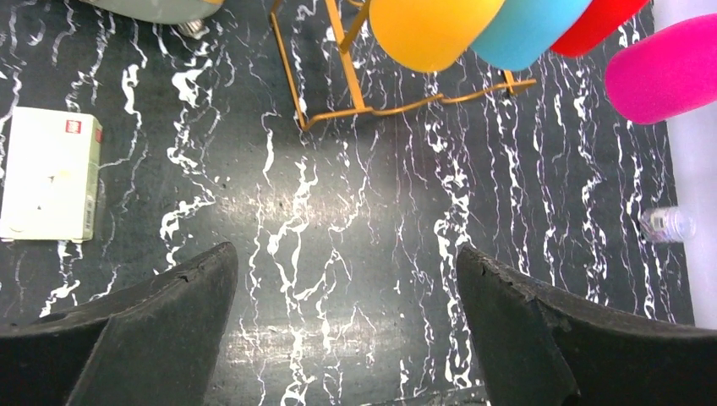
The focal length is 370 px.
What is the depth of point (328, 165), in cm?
43.6
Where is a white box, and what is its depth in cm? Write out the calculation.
Pixel: (56, 137)
Edge pixels: (45, 239), (56, 112)
Size in pixels = √((56 − 45)² + (239 − 112)²) = 127 px
Actual size ≈ 11.0 cm
Depth = focal length × actual size / size in pixels = 370 × 11.0 / 127 = 32.0 cm
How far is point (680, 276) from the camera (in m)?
0.651
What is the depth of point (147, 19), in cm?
35.4
